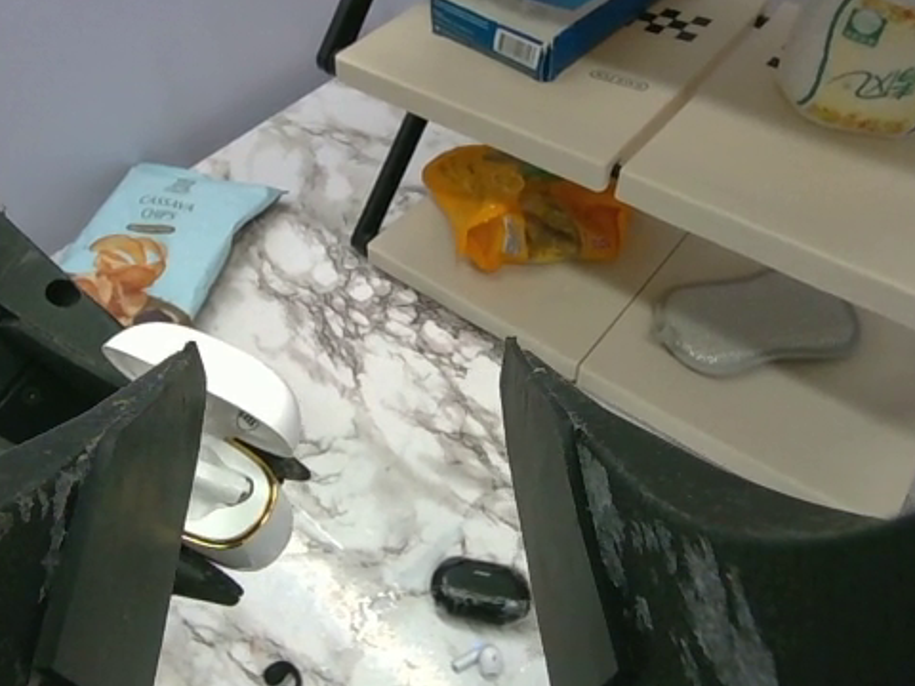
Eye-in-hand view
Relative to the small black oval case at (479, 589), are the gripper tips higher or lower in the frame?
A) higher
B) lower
A
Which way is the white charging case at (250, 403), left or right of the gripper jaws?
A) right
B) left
B
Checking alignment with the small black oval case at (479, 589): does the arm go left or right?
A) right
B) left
A
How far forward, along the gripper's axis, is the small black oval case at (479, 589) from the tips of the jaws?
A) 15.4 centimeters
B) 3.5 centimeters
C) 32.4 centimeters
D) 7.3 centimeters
D
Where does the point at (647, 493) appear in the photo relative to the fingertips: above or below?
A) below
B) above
A
